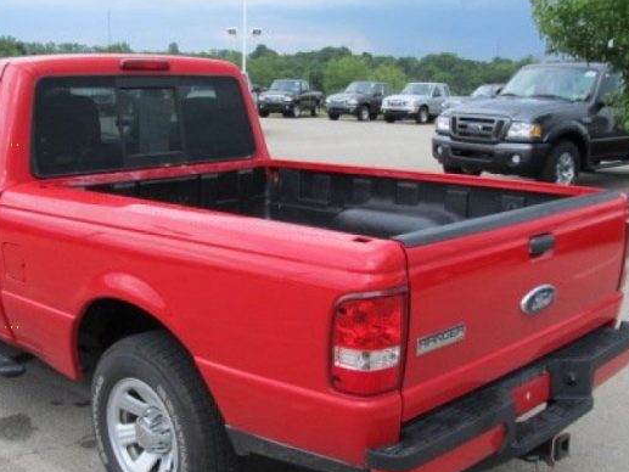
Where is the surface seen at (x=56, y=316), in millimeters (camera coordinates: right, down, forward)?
(-1140, 357, 3536)

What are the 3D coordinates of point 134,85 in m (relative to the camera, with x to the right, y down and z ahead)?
(-0.97, -0.81, 4.38)

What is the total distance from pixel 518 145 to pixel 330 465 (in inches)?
378

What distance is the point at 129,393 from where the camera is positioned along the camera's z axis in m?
3.39

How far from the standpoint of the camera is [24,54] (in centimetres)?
478

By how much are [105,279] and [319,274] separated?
3.61 ft

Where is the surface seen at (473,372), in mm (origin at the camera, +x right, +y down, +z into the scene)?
(561, 485, 2934)

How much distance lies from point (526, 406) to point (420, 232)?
957mm

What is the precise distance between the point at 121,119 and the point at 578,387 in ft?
8.57

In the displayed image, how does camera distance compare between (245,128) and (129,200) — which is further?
(245,128)

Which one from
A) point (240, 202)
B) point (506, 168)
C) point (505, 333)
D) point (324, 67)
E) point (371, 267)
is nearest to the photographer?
point (371, 267)

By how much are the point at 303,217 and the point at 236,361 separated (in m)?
2.30

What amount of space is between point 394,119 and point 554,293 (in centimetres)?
3292

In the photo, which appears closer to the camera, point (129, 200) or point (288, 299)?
point (288, 299)

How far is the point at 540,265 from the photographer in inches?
124

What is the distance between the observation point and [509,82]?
44.2 ft

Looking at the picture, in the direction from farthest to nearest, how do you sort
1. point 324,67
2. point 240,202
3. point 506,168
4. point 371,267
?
point 324,67
point 506,168
point 240,202
point 371,267

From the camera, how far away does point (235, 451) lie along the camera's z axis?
3043 millimetres

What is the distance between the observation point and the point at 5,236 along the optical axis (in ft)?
12.2

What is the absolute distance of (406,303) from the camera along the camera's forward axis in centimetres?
255

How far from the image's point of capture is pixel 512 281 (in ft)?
9.90

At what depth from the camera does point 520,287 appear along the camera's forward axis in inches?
121

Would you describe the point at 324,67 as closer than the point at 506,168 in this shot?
No
